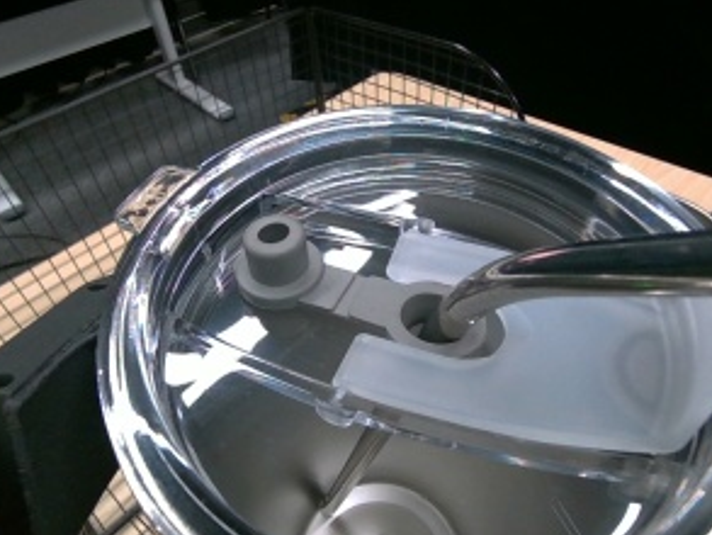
range the surface at (x=95, y=83) to the surface at (x=20, y=312): 2.03 metres
the surface at (x=95, y=83) depth: 2.14 metres
the surface at (x=210, y=103) minus the surface at (x=20, y=312) depth: 1.48 metres
the surface at (x=105, y=25)-to-surface at (x=200, y=23) depth gap: 0.55 metres
sensor-to-surface at (x=103, y=244) distance: 0.49 metres
estimated depth of the surface at (x=151, y=47): 2.24 metres
real distance the surface at (x=210, y=103) to the surface at (x=200, y=23): 0.75 metres
